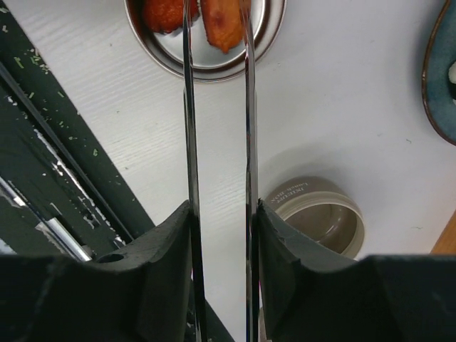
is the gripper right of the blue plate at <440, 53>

no

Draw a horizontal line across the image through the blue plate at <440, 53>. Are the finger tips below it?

Yes.

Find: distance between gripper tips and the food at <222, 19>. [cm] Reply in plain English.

It's 14.8 cm.

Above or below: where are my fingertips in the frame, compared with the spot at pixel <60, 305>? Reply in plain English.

In the frame, the fingertips are above the spot at pixel <60, 305>.

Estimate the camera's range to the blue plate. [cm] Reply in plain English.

About 25.3 cm from the camera.

